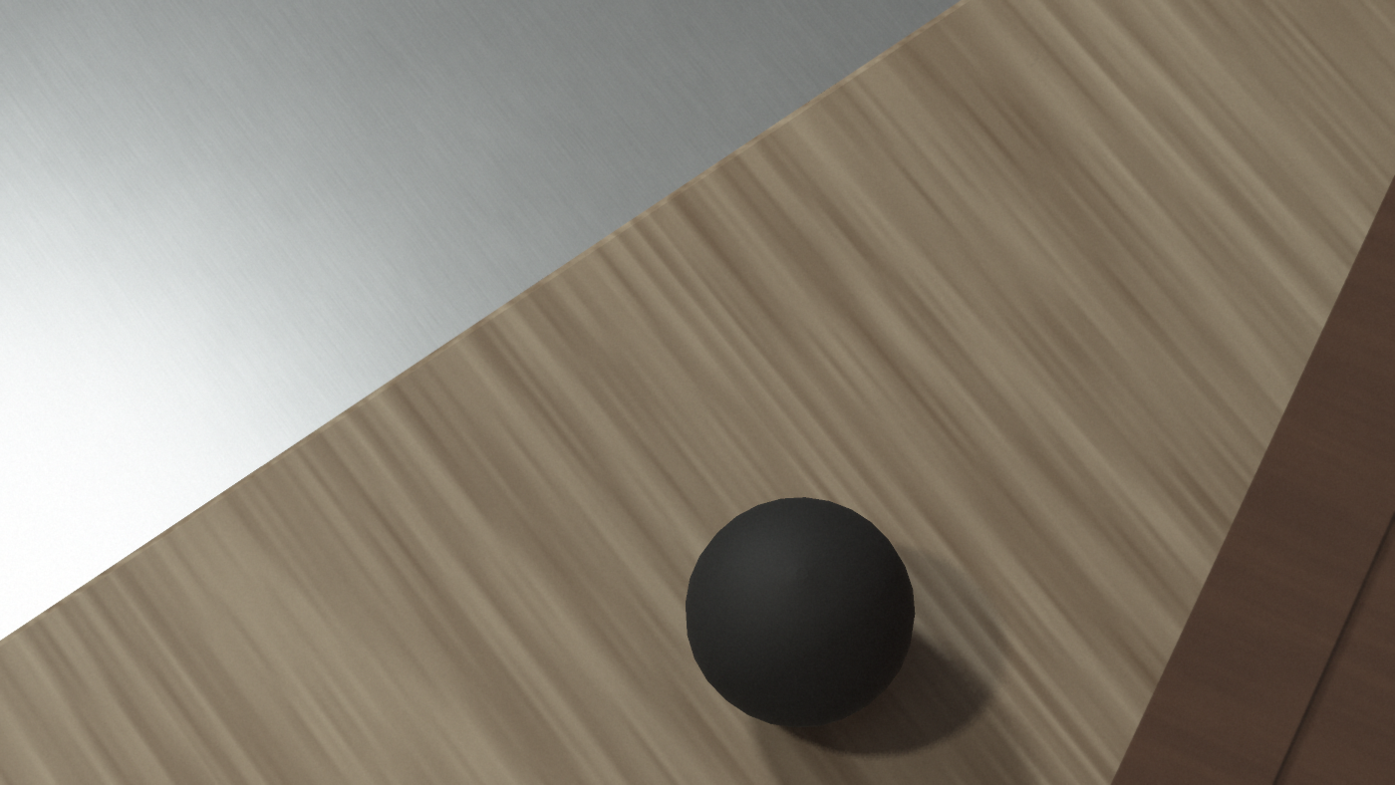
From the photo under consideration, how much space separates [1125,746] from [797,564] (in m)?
0.079

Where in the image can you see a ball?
(799, 612)

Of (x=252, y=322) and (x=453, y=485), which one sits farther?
(x=252, y=322)

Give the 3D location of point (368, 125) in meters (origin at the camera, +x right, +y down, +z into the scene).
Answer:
(-0.143, -0.116, 1.507)

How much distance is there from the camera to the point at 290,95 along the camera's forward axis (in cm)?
151.3

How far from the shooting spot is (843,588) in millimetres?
626

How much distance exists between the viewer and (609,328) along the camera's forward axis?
0.691m

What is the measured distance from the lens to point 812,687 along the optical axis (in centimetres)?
62.8

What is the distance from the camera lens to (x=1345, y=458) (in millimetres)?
337

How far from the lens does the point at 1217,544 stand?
0.673m

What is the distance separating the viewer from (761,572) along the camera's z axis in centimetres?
62.7

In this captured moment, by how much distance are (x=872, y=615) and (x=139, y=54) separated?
95.4 cm

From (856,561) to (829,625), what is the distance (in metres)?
0.013

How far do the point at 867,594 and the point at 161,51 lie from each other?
951 mm

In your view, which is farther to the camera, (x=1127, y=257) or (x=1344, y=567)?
(x=1127, y=257)

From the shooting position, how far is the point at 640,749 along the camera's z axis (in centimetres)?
65.8

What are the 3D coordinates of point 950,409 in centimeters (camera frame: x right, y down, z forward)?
(5.0, 0.3, 68.4)

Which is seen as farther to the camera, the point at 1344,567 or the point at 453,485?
the point at 453,485
